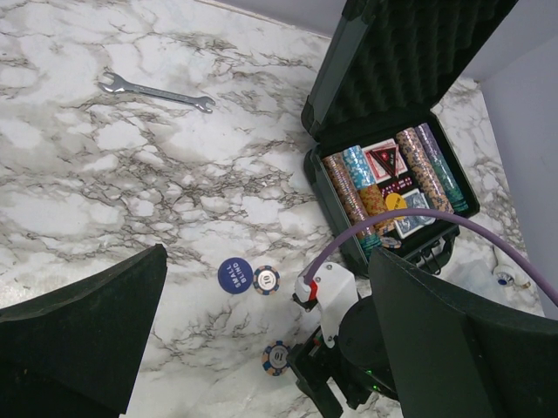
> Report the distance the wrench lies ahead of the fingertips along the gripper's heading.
0.348 m
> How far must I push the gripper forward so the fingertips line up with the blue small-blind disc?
0.144 m
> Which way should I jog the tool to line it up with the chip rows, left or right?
right
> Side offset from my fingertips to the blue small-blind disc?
left by 0.056 m
